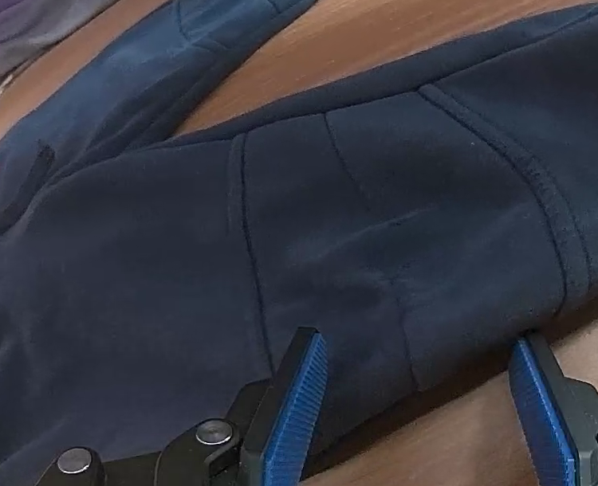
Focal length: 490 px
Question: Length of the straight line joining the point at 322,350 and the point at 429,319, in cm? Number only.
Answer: 3

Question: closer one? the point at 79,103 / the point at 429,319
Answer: point at 429,319

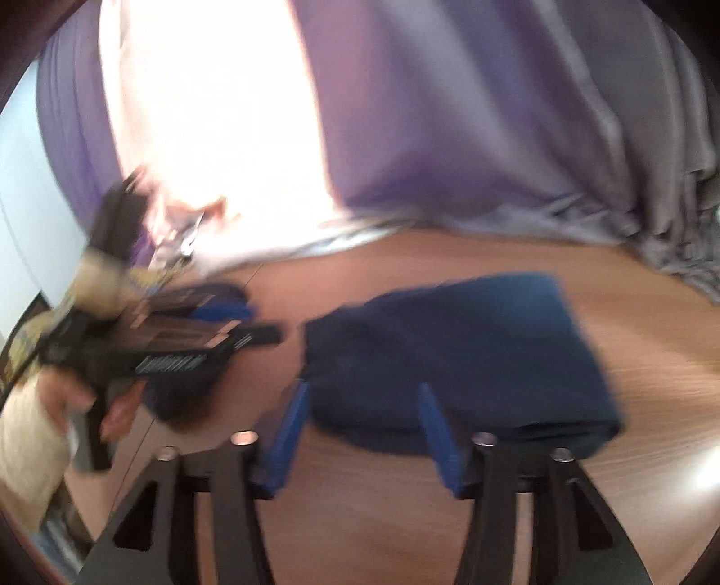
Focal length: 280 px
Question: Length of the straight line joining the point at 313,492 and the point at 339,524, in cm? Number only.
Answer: 3

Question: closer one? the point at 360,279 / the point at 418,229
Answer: point at 360,279

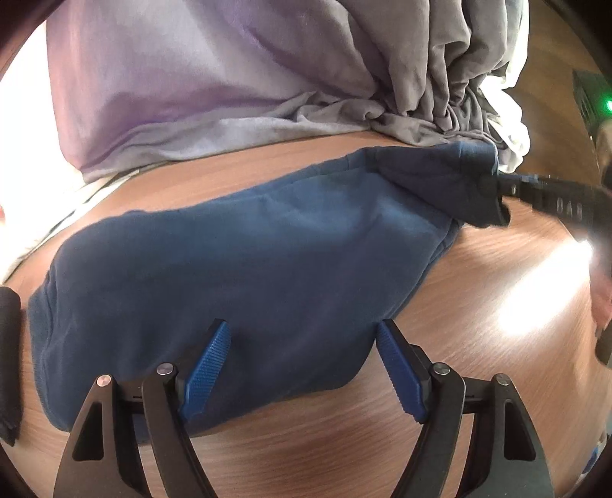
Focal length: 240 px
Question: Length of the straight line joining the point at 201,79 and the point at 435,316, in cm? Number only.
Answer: 33

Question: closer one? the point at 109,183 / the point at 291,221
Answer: point at 291,221

